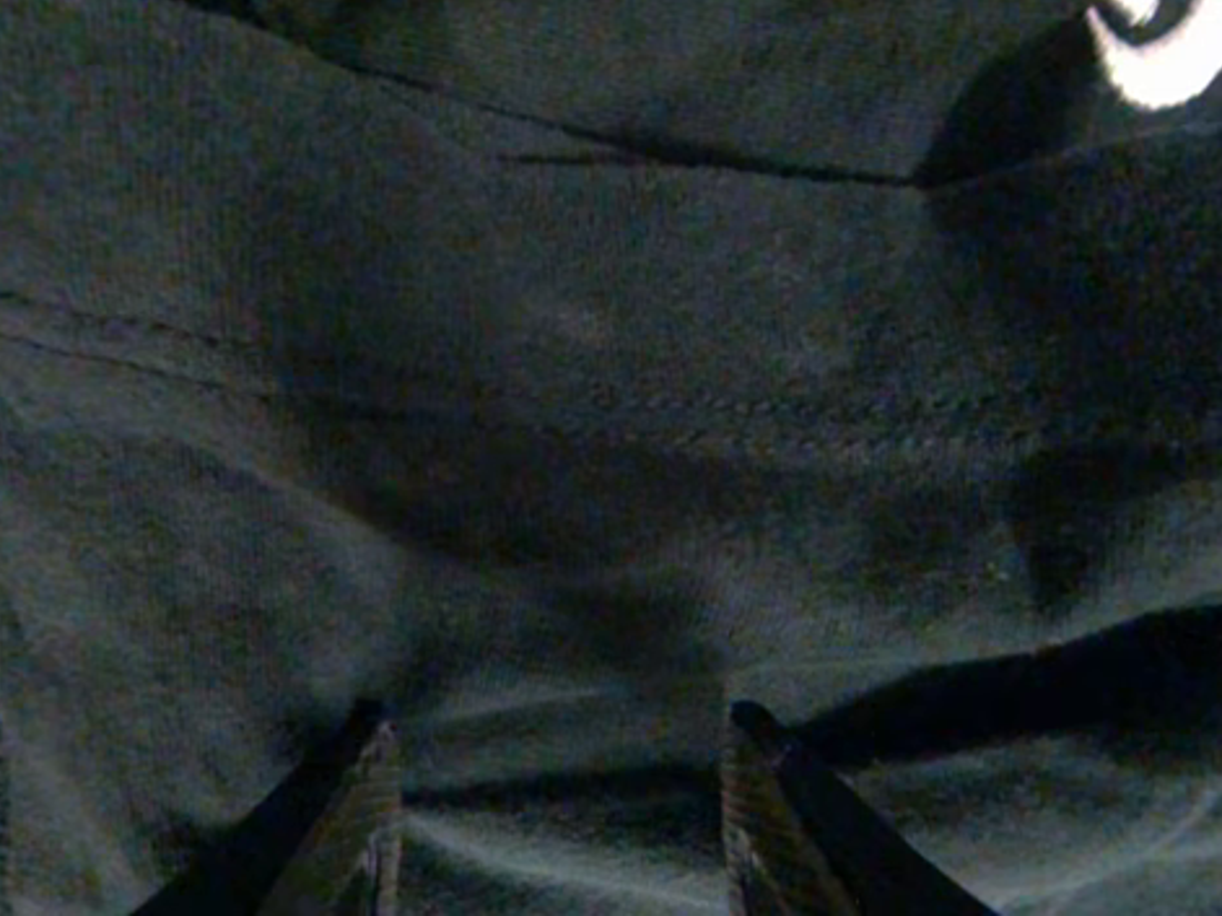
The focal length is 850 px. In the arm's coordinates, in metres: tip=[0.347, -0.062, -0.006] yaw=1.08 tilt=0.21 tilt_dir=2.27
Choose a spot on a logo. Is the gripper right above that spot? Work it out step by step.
Logo: at (1166, 42)
Where the gripper would land: (556, 720)
Error right in the image: about 0.058 m
Error up in the image: about 0.074 m
Image right, in the arm's axes = (cos(yaw), sin(yaw)) = (cos(1.08), sin(1.08)) = (0.471, 0.882)
Image up, in the arm's axes = (-sin(yaw), cos(yaw)) = (-0.882, 0.471)
Move = error right * image right + error up * image up = 0.058 * (0.471, 0.882) + 0.074 * (-0.882, 0.471) = (-0.038, 0.086) m
New position = tip + move = (0.347, -0.062) + (-0.038, 0.086) = (0.309, 0.024) m
Length of the move = sqrt((-0.038)^2 + 0.086^2) = 0.094 m
Lined up (within 0.02 m)? 0.094 >= 0.02, so no
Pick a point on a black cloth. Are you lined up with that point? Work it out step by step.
Black cloth: at (509, 372)
Where the gripper would land: (556, 720)
Error right in the image: about -0.005 m
Error up in the image: about 0.041 m
Image right, in the arm's axes = (cos(yaw), sin(yaw)) = (cos(1.08), sin(1.08)) = (0.471, 0.882)
Image up, in the arm's axes = (-sin(yaw), cos(yaw)) = (-0.882, 0.471)
Move = error right * image right + error up * image up = -0.005 * (0.471, 0.882) + 0.041 * (-0.882, 0.471) = (-0.039, 0.015) m
New position = tip + move = (0.347, -0.062) + (-0.039, 0.015) = (0.308, -0.047) m
Length of the move = sqrt((-0.039)^2 + 0.015^2) = 0.042 m
Lined up (within 0.02 m)? 0.042 >= 0.02, so no
